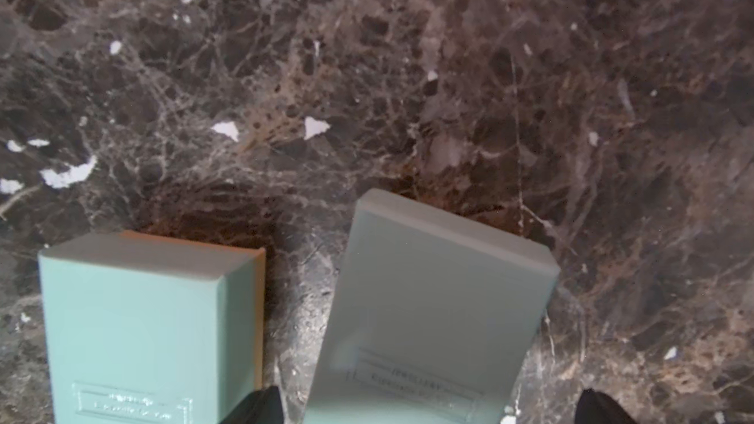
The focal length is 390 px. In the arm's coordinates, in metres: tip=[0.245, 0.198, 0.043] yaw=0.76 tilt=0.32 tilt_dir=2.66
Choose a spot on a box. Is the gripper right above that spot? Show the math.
Box: pixel (445, 286)
Where the gripper would land: (430, 394)
Gap right in the picture ≈ 0.004 m
Gap up in the picture ≈ 0.027 m
Picture right, in the arm's axes = (cos(yaw), sin(yaw)) = (cos(0.76), sin(0.76)) = (0.725, 0.689)
Picture up, in the arm's axes = (-sin(yaw), cos(yaw)) = (-0.689, 0.725)
Move = gap right × picture right + gap up × picture up = 0.004 × (0.725, 0.689) + 0.027 × (-0.689, 0.725) = (-0.016, 0.022) m
New position = tip + move = (0.245, 0.198) + (-0.016, 0.022) = (0.229, 0.220) m
Distance to move = √((-0.016)² + 0.022²) = 0.027 m
Lined up (within 0.02 m)? 0.027 ≥ 0.02, so no
